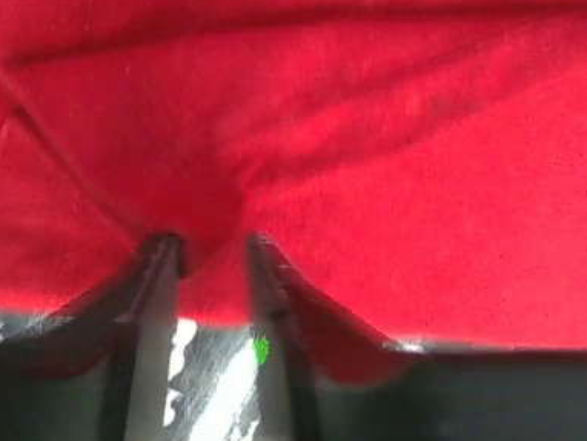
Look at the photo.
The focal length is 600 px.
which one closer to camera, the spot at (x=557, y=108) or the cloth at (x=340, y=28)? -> cloth at (x=340, y=28)
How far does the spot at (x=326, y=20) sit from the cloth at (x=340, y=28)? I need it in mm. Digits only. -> 4
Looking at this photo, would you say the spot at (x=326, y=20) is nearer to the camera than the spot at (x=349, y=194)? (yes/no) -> Yes.
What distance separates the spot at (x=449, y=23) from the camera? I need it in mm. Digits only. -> 150
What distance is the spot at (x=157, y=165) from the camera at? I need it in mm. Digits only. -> 146
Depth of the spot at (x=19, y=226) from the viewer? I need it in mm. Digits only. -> 144
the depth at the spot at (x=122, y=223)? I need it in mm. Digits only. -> 151
